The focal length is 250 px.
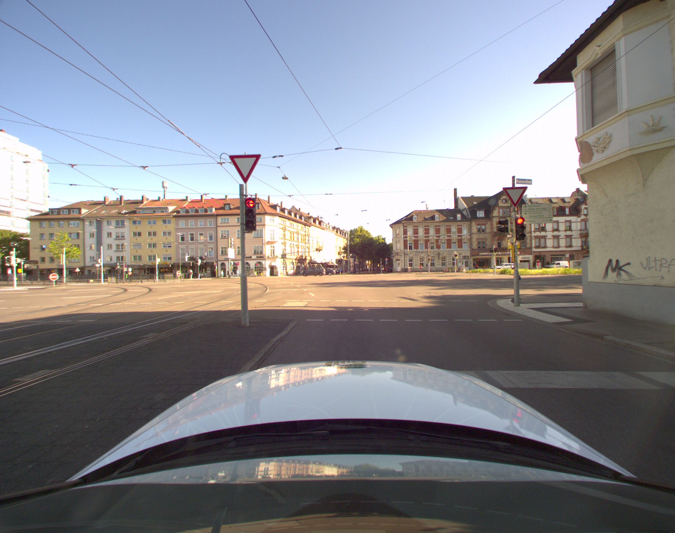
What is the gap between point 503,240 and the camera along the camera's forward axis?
56.6 meters

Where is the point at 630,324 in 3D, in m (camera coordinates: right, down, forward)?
(6.60, 1.35, 5.80)

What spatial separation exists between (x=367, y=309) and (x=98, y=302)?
41.7ft

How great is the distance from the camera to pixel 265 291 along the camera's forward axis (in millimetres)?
15914

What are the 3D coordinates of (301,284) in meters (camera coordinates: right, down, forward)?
(-3.29, 1.57, 20.42)

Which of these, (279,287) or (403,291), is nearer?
(403,291)

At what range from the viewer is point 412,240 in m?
57.5

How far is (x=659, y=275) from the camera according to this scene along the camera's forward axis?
589cm

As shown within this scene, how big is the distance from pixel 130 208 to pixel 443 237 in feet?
246

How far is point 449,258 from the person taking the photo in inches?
2257

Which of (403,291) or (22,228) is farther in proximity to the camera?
(22,228)

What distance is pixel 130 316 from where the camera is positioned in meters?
7.84

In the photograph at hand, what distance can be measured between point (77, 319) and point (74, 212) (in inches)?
3036

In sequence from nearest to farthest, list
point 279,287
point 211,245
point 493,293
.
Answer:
point 493,293 → point 279,287 → point 211,245

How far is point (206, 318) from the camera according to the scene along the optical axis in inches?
284

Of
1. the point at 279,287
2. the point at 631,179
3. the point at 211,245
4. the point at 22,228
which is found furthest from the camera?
the point at 22,228

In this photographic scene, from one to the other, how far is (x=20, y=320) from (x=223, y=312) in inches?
233

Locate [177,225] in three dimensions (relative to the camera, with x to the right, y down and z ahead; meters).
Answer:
(-38.03, -9.06, 58.48)

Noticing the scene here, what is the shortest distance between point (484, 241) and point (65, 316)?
64.4 metres

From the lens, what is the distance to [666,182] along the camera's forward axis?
569 centimetres

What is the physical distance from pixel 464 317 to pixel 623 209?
15.9 feet

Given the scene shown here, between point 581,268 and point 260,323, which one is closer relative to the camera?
point 260,323

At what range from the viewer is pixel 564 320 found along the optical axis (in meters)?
6.58
